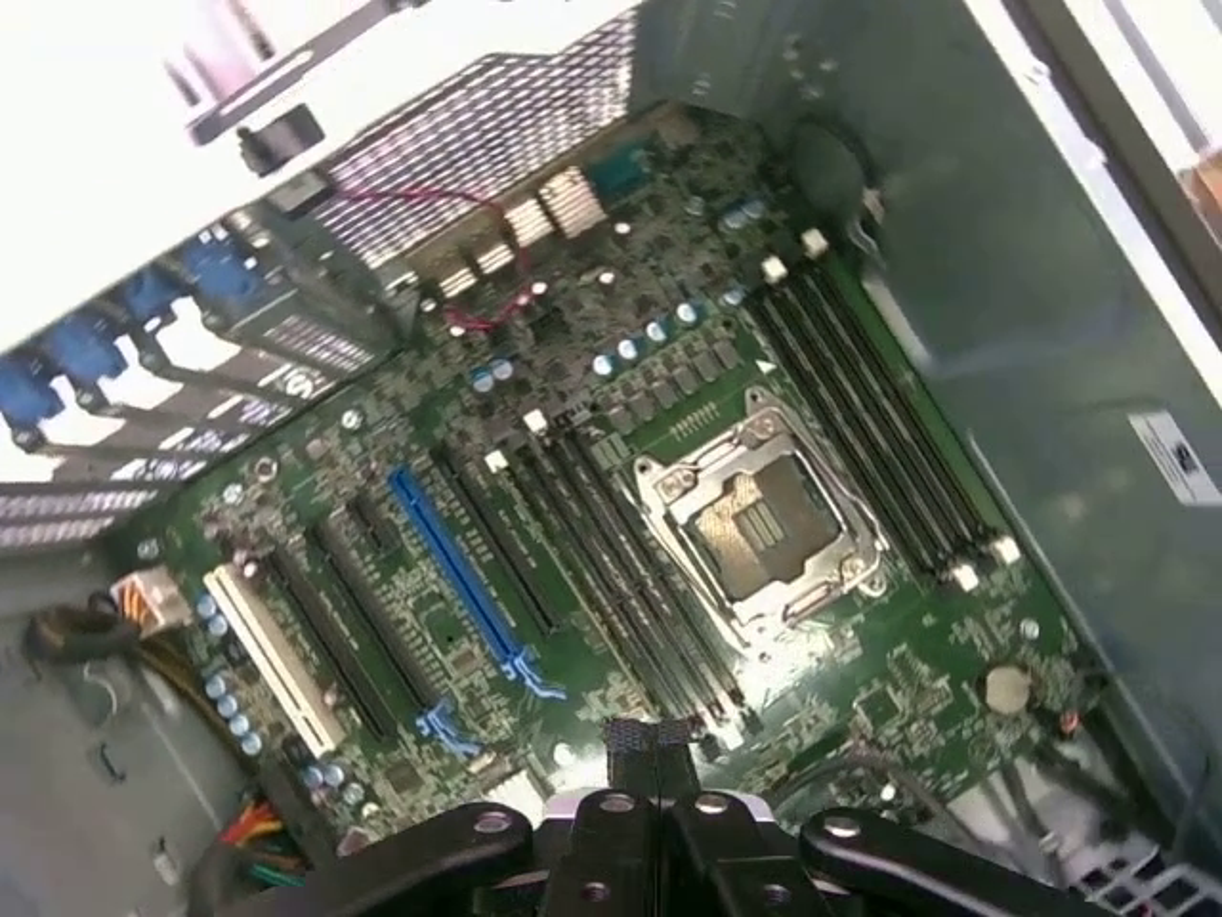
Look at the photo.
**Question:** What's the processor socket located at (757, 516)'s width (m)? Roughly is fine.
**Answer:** roughly 0.08 m

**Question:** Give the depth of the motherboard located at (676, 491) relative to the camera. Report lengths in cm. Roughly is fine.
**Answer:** roughly 31 cm

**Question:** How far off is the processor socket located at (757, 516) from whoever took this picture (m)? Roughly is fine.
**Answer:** roughly 0.32 m

